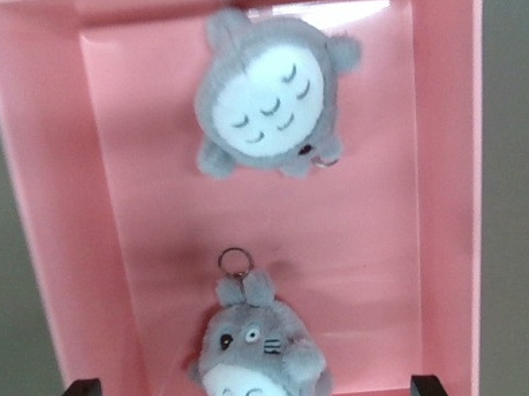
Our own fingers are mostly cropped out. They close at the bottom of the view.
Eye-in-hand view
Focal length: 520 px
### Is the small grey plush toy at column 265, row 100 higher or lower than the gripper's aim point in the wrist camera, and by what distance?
Seen from the wrist camera, the small grey plush toy at column 265, row 100 sits off the gripper axis vertically, at 97 mm up.

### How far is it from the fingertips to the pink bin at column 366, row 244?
Straight-line range from the fingertips to the pink bin at column 366, row 244: 228 mm.

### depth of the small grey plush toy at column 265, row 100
Relative to the camera, the small grey plush toy at column 265, row 100 sits at a depth of 281 mm.

